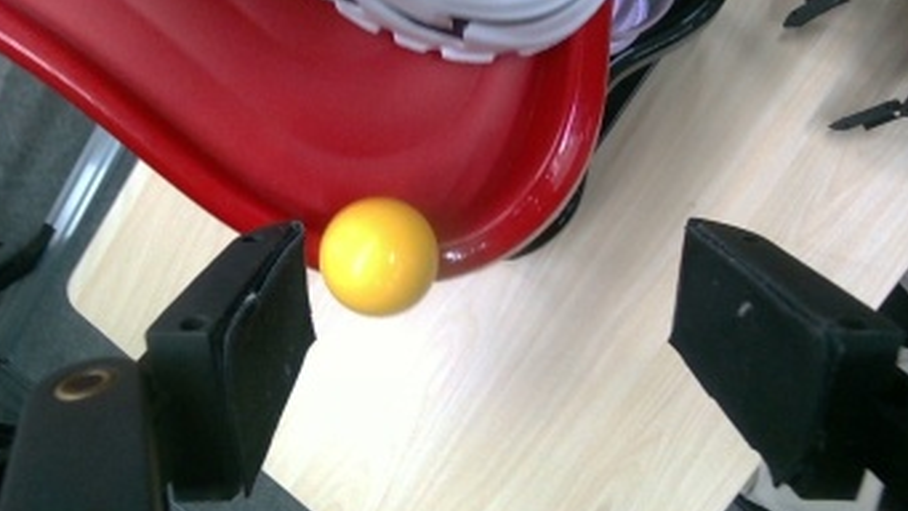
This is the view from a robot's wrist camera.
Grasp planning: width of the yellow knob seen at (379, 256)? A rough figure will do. 0.03m
